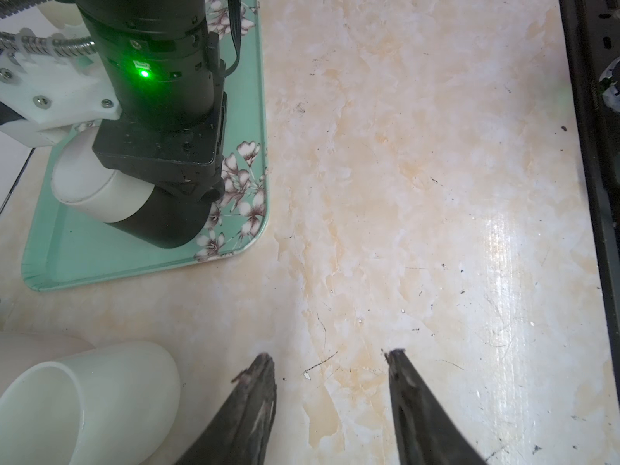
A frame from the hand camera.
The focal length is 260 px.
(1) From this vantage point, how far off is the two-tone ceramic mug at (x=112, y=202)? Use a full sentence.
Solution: The camera sees the two-tone ceramic mug at (x=112, y=202) at a depth of 20.9 cm.
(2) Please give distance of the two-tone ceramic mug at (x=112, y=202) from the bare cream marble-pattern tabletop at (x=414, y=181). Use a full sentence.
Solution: Measured point to point, the two-tone ceramic mug at (x=112, y=202) and the bare cream marble-pattern tabletop at (x=414, y=181) are 26.6 cm apart.
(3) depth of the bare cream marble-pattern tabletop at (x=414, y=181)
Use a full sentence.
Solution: The camera is separated from the bare cream marble-pattern tabletop at (x=414, y=181) by 26.0 cm.
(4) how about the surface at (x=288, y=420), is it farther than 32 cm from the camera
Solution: No.
